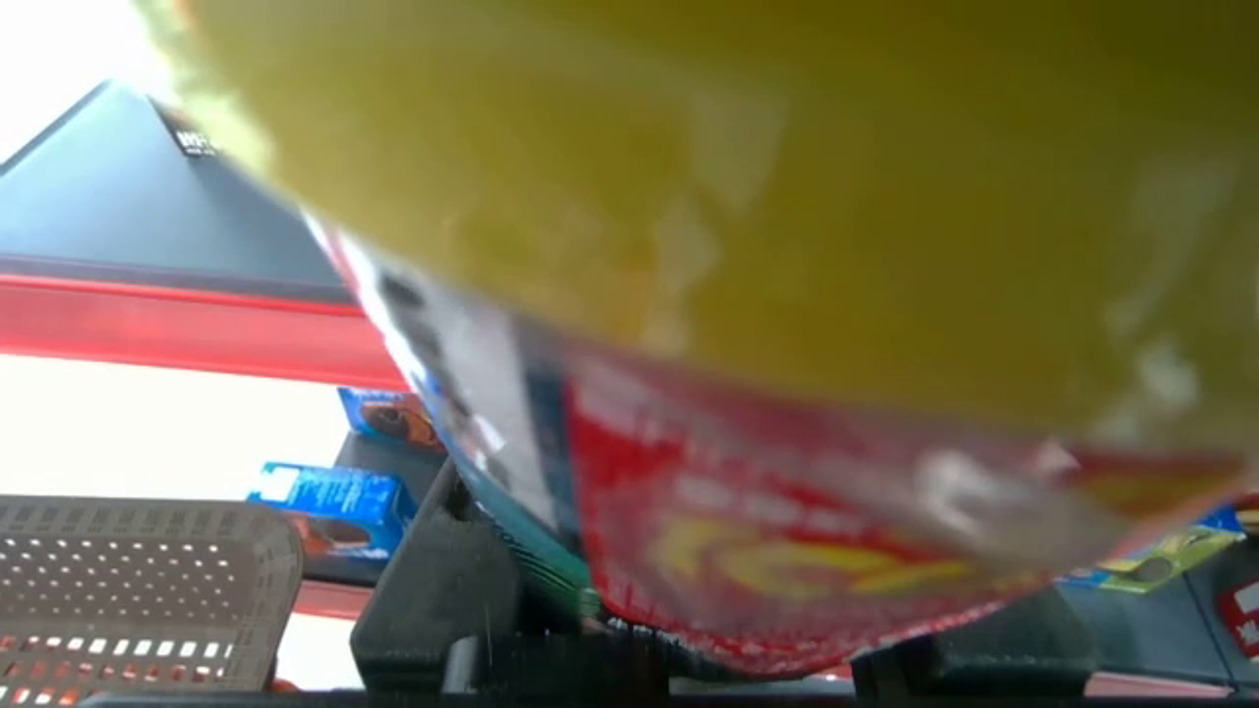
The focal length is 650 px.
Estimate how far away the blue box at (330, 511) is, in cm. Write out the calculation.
True size ≈ 7.4 cm
Edge pixels: (327, 554), (334, 468)
Apparent size = √((334 − 327)² + (554 − 468)²) = 86 px
Distance from the camera = focal length × true size ÷ apparent size = 650 × 7.4 ÷ 86 = 55.9 cm
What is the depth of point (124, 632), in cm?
29.4
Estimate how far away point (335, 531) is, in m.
0.525
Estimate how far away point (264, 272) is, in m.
0.281
